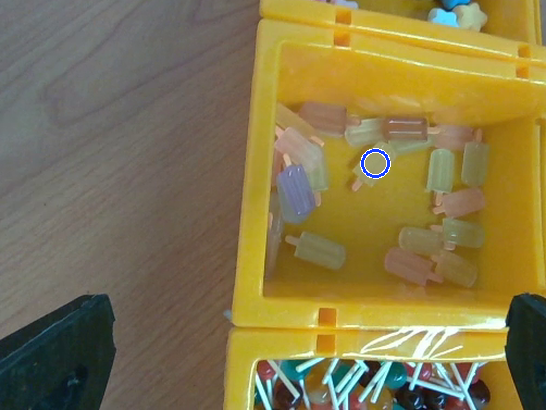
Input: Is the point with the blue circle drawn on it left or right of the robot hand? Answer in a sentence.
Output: The point with the blue circle drawn on it? right.
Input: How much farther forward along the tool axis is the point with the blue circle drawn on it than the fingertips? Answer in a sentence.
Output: The point with the blue circle drawn on it is 15.7 centimeters ahead.
